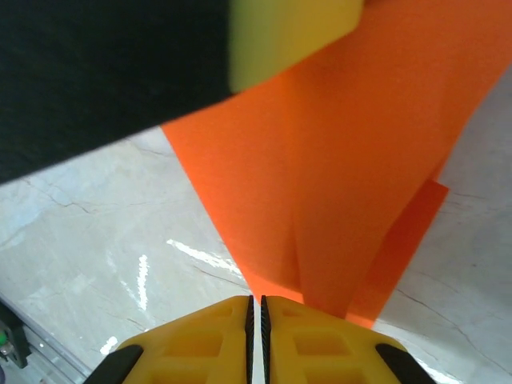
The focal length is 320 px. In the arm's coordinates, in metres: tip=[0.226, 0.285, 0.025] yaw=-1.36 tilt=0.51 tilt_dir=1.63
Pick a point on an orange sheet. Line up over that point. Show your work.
Orange sheet: at (314, 168)
Where the gripper would land: (277, 284)
Gap right in the picture ≈ 0.010 m
Gap up in the picture ≈ 0.043 m
Picture right, in the arm's axes = (cos(yaw), sin(yaw)) = (cos(-1.36), sin(-1.36)) = (0.209, -0.978)
Picture up, in the arm's axes = (-sin(yaw), cos(yaw)) = (0.978, 0.209)
Move = gap right * picture right + gap up * picture up = 0.010 * (0.209, -0.978) + 0.043 * (0.978, 0.209) = (0.044, -0.001) m
Goal = tip + move = (0.226, 0.285) + (0.044, -0.001) = (0.270, 0.284) m
Distance to move = sqrt(0.044^2 + (-0.001)^2) = 0.044 m
Lined up before the move (within 0.02 m)? 0.044 >= 0.02, so no
